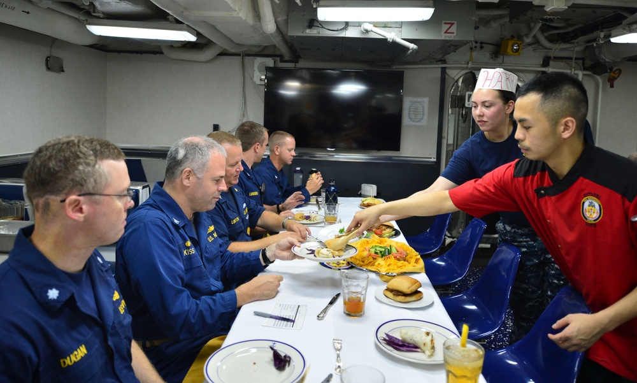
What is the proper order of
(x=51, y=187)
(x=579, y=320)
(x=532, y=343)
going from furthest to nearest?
1. (x=532, y=343)
2. (x=579, y=320)
3. (x=51, y=187)

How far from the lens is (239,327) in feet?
5.26

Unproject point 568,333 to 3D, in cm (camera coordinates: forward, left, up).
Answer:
(152, -87, -49)

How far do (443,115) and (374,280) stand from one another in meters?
4.62

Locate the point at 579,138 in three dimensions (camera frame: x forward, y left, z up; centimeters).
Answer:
(171, -102, 21)

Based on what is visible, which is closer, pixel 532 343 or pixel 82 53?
pixel 532 343

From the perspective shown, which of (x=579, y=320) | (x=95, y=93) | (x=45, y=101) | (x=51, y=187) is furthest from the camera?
(x=95, y=93)

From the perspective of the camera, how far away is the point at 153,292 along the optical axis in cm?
165

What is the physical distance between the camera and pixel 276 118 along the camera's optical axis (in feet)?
20.2

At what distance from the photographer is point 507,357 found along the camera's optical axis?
1.90 meters

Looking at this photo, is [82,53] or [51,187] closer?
[51,187]

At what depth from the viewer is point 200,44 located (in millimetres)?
6152

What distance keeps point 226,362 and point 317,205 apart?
10.2 feet

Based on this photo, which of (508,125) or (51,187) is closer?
(51,187)

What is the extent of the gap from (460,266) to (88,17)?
4.50 meters

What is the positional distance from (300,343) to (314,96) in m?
4.97

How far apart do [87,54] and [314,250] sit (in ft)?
17.4

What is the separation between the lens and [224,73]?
20.8 feet

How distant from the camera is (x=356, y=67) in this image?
625 centimetres

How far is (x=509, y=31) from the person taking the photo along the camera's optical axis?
6.02 m

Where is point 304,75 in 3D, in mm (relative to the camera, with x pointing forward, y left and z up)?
(6070, 199, 1609)

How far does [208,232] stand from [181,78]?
480cm

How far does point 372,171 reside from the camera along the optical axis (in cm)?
634
